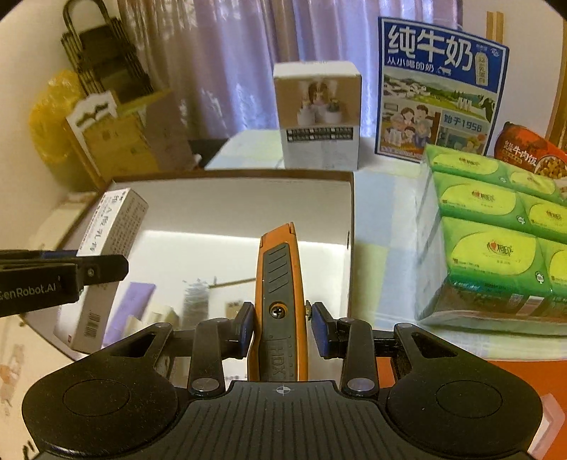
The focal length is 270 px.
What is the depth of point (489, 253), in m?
0.199
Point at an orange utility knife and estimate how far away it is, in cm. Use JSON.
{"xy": [278, 350], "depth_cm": 11.7}
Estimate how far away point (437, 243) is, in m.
0.242
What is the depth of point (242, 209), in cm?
33.4
